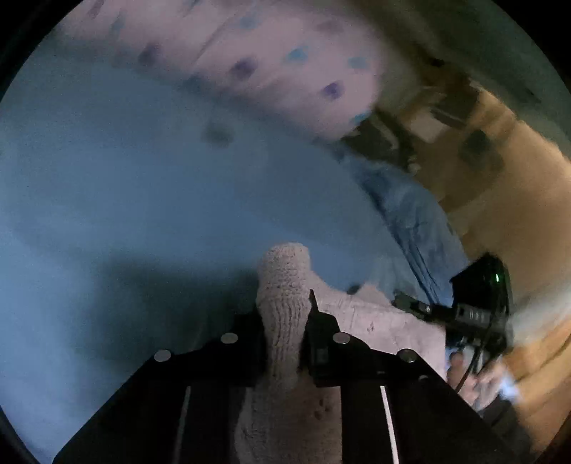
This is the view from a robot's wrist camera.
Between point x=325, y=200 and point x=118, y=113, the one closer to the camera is point x=118, y=113.
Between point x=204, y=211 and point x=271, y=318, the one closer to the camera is point x=271, y=318.
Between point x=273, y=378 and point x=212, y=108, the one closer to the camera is point x=273, y=378.
